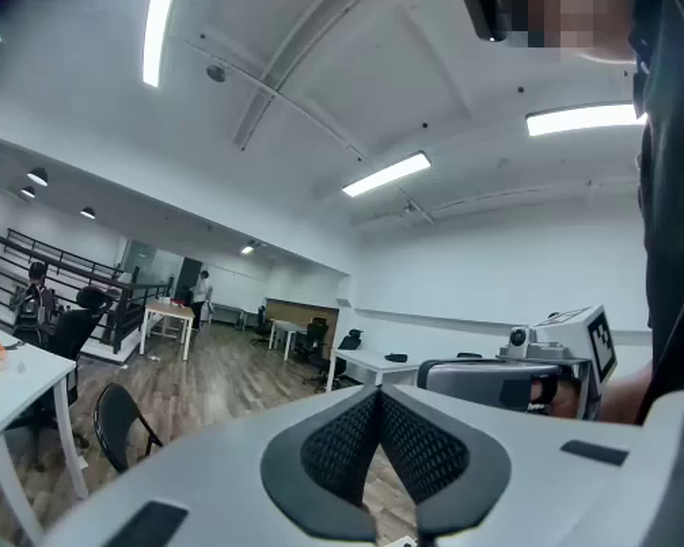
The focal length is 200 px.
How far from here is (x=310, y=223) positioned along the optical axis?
373.5cm

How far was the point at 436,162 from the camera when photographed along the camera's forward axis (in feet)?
7.41

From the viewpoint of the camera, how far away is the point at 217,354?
372.3cm

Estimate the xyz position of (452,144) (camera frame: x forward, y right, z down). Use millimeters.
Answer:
(1922, 1209, -1515)

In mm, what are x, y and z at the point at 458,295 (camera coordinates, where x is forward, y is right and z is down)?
(2569, 1628, 297)

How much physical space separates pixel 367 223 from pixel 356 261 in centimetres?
85.1

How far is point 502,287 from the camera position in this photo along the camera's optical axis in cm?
211.6

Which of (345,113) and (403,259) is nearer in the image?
(345,113)

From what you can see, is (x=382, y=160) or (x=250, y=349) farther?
(x=250, y=349)

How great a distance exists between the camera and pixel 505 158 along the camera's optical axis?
177.4 cm

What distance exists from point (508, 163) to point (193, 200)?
411.9cm

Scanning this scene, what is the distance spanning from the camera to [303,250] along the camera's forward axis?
142.29 inches

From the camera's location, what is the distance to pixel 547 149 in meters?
1.39

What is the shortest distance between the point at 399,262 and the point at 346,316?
5.437ft

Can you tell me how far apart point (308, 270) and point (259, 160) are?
3451mm

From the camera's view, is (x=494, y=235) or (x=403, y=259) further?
(x=403, y=259)

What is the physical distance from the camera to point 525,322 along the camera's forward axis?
5.853 ft

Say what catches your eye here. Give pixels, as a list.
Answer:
- black chair [118,424]
- white table [3,387]
